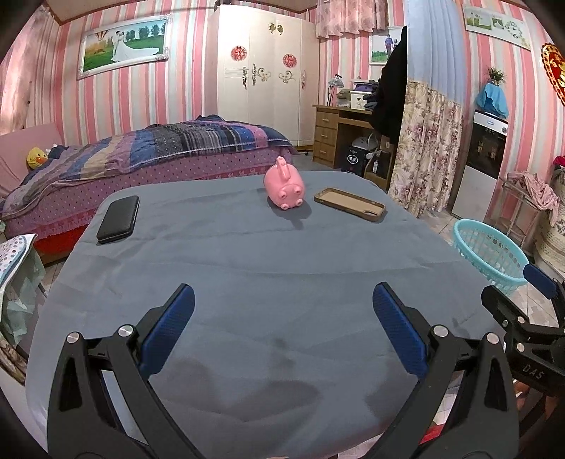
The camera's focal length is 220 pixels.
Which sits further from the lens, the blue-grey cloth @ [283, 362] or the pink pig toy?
The pink pig toy
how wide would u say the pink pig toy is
92 mm
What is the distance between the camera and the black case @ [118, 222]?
337 mm
